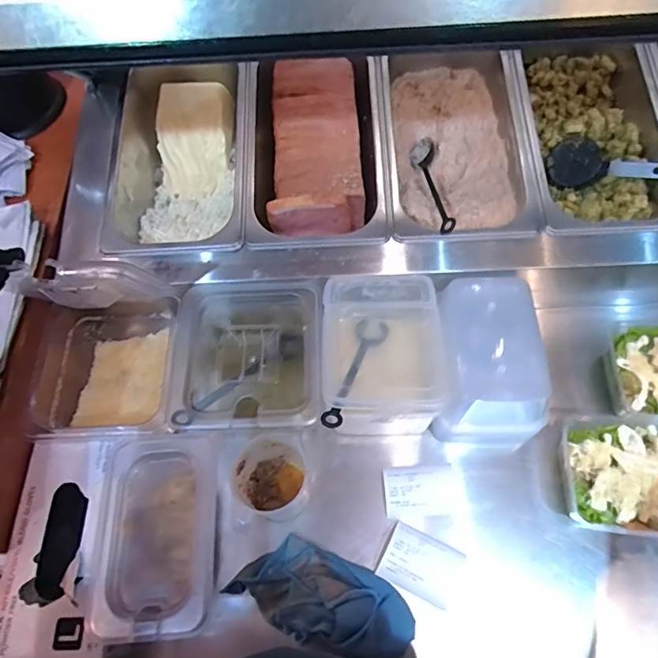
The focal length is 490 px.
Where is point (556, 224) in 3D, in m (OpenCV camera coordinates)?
(0.259, -0.119, 0.555)

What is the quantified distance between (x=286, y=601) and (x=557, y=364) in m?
0.419

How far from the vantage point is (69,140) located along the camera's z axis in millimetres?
640

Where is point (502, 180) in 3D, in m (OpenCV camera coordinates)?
(0.219, -0.187, 0.614)

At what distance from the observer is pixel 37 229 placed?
0.568 m

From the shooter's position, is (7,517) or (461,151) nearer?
(7,517)

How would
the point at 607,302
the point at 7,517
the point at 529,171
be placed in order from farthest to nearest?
1. the point at 607,302
2. the point at 529,171
3. the point at 7,517

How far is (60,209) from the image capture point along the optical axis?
1.933 feet

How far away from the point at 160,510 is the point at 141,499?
0.033 meters

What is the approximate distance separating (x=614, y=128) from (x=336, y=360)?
48.7 centimetres

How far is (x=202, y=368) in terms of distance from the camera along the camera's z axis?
1.769 feet

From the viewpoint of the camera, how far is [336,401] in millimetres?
479

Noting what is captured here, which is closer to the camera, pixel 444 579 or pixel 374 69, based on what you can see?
pixel 444 579

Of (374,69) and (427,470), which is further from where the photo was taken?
(374,69)

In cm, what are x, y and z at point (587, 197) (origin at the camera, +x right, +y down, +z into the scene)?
(32.0, -16.3, 60.4)

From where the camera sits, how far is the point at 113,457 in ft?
1.597

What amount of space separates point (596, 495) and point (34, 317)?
0.620 metres

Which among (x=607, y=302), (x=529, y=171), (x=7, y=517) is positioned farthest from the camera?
(x=607, y=302)

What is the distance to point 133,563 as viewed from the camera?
0.461 metres

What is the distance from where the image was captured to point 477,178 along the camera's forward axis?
0.629 meters

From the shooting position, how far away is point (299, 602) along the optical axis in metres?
0.485

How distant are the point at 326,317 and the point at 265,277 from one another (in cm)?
9.3

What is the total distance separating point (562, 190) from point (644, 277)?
161mm
